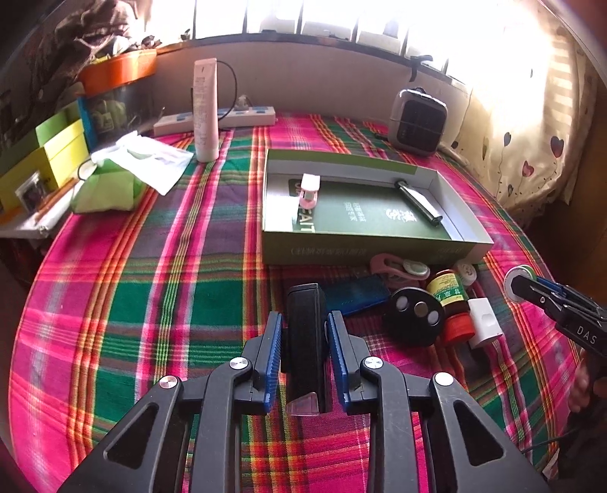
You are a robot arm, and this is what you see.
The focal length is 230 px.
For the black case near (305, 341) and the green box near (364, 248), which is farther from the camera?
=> The green box.
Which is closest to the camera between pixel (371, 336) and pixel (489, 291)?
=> Pixel (371, 336).
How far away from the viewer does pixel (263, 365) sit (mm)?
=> 76 mm.
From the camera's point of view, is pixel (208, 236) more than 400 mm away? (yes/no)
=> No.
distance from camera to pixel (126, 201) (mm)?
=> 198 mm.
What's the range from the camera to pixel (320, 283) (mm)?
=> 179 mm.
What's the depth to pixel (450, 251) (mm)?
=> 191 mm.
